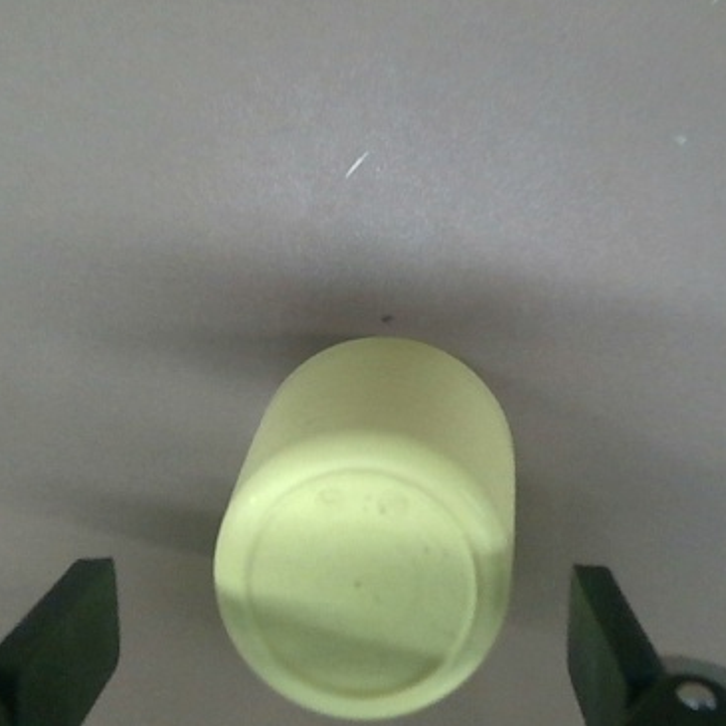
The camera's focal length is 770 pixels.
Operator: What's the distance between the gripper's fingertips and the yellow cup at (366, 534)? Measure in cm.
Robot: Distance is 3.2 cm.
